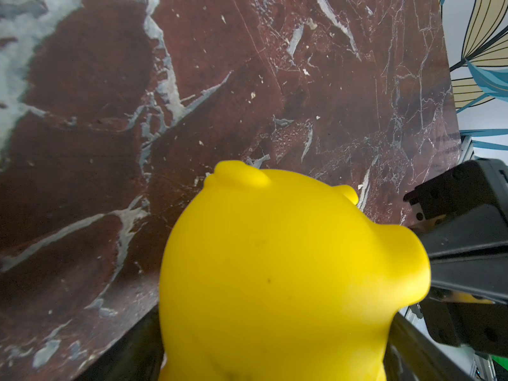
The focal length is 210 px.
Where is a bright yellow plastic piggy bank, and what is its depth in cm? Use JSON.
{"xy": [288, 281], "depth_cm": 6.7}
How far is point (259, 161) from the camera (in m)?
0.177
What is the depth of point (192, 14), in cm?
14.1
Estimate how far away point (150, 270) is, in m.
0.135
